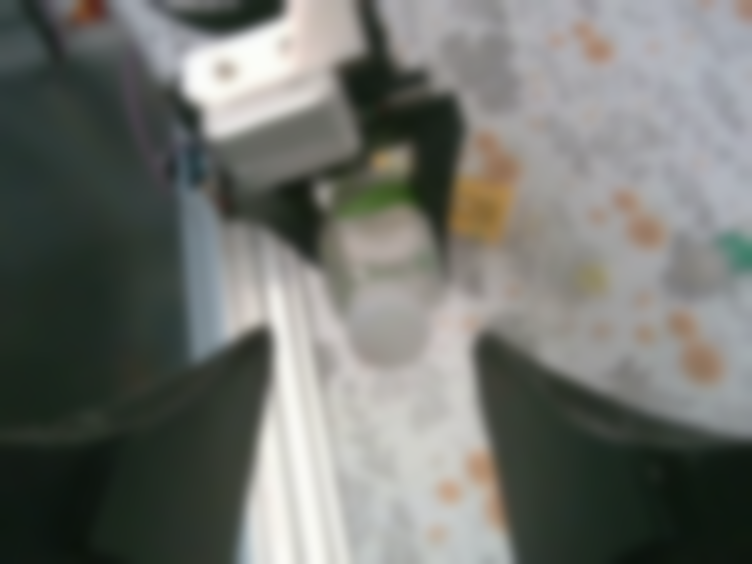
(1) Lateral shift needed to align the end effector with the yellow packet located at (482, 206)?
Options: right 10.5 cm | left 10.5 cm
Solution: right 10.5 cm
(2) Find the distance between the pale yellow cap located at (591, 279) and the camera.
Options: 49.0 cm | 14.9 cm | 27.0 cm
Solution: 49.0 cm
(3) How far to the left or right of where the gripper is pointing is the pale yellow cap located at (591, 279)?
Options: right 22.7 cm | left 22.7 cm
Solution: right 22.7 cm
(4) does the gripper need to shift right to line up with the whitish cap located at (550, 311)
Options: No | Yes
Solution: Yes
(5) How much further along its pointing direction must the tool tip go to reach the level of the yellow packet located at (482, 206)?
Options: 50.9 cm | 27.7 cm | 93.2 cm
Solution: 27.7 cm
